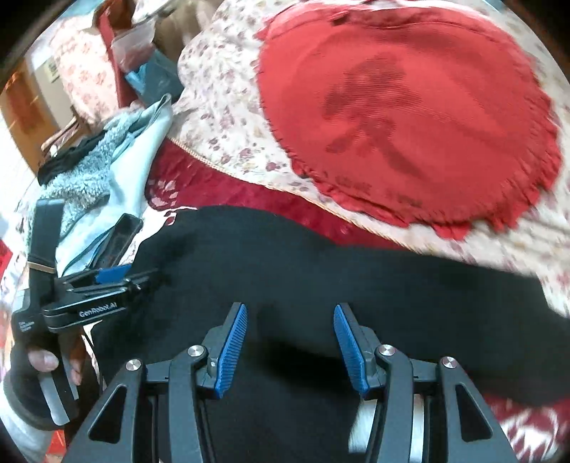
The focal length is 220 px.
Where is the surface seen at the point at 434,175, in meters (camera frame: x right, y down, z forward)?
(0.150, -0.078, 0.177)

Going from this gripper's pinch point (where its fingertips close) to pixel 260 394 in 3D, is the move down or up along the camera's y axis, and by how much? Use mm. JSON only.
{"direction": "down", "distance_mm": 62}

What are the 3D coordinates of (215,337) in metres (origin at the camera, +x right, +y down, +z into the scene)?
(-0.031, 0.037, 0.088)

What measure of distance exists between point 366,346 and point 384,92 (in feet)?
0.70

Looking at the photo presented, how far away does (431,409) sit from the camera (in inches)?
2.07

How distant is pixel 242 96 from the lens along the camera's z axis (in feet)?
1.27

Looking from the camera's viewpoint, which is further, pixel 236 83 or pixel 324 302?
pixel 236 83

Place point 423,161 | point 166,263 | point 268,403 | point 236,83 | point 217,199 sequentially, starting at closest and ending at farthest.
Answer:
point 268,403
point 423,161
point 166,263
point 217,199
point 236,83

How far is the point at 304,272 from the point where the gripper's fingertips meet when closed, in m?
0.05

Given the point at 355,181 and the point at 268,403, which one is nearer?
the point at 268,403

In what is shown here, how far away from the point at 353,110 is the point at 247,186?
0.19 meters

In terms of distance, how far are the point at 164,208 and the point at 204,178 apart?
0.09m

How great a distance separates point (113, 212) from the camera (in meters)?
0.33

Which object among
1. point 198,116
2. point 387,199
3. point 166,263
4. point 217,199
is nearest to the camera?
point 166,263

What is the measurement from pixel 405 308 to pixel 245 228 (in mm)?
160

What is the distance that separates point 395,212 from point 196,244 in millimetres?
235

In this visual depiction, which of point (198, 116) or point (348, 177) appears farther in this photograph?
point (198, 116)

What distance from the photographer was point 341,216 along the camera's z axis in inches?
10.88

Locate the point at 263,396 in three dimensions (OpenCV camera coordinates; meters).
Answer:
(-0.016, 0.099, 0.128)

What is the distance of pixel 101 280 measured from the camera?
188 millimetres

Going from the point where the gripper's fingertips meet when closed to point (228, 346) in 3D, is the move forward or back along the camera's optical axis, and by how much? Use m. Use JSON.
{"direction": "back", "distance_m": 0.044}

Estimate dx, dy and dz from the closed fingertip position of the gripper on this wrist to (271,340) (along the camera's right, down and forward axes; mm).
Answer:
(-12, 25, 17)

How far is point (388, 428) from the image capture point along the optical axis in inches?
1.62

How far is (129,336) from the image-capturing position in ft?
0.55

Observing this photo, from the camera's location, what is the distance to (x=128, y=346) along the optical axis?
162 millimetres

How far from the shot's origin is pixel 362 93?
0.17 metres

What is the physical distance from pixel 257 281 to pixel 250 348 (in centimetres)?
5.4
